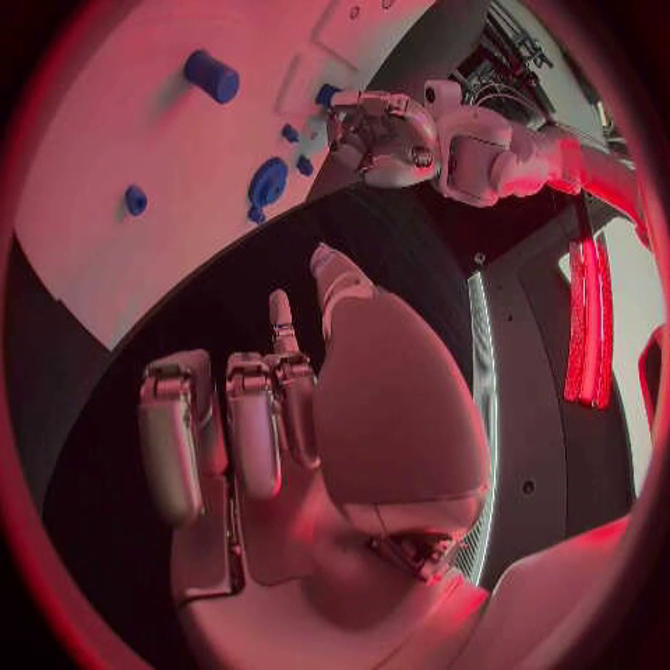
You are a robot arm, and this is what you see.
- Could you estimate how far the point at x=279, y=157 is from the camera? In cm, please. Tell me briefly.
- Looks like 19.6 centimeters.
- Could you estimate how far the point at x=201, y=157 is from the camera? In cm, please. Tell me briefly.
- Looks like 10.7 centimeters.
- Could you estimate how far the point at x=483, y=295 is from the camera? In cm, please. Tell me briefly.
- Looks like 173.9 centimeters.
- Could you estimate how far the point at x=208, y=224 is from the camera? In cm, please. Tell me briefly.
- Looks like 17.5 centimeters.
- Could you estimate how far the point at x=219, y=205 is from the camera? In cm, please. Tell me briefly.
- Looks like 17.2 centimeters.
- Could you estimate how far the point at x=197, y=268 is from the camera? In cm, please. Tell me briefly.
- Looks like 21.1 centimeters.
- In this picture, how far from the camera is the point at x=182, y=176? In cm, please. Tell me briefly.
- Approximately 10.3 centimeters.
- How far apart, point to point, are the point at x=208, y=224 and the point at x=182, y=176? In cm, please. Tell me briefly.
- I'd say 7.5 centimeters.
